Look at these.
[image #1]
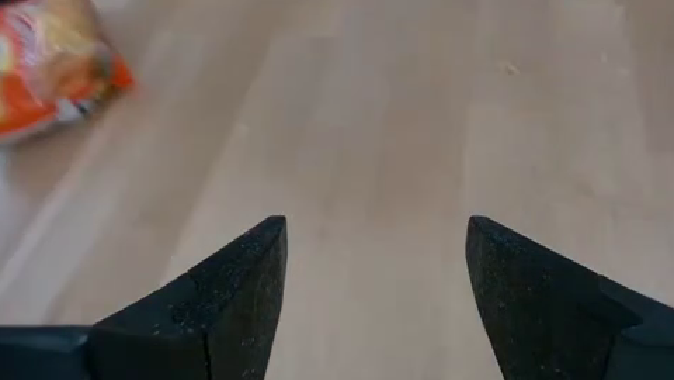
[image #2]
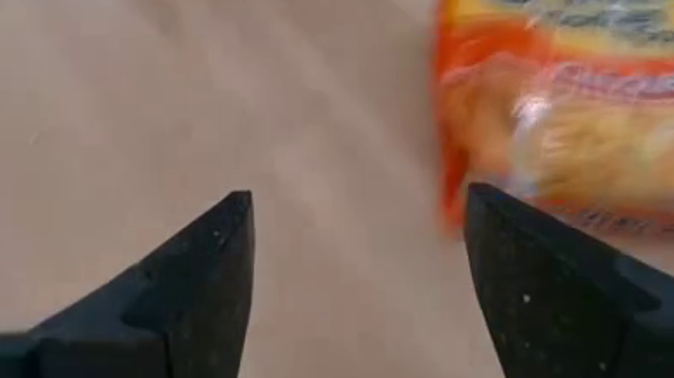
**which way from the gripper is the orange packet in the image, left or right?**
right

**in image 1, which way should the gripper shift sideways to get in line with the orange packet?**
left

